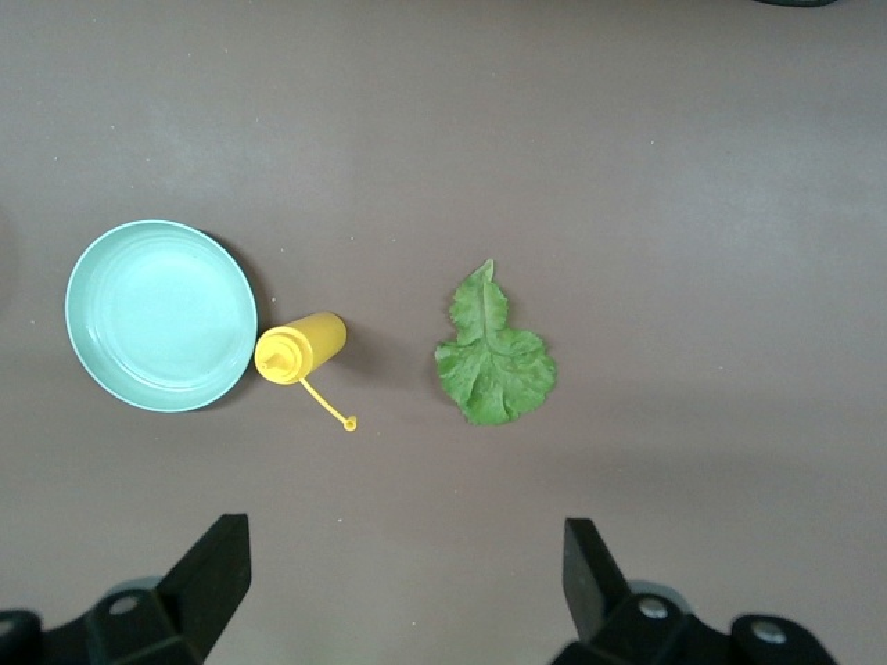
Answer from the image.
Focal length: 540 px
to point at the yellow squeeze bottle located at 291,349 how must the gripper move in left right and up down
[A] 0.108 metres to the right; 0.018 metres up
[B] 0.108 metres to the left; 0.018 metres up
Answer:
B
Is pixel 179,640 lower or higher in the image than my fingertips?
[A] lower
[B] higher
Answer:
A
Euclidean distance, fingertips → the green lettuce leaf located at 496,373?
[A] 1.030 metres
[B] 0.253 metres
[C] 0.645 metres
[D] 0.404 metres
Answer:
D
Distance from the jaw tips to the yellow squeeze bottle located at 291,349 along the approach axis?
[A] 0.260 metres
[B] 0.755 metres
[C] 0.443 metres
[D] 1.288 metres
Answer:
A
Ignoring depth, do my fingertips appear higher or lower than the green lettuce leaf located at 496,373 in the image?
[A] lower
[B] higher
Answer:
A
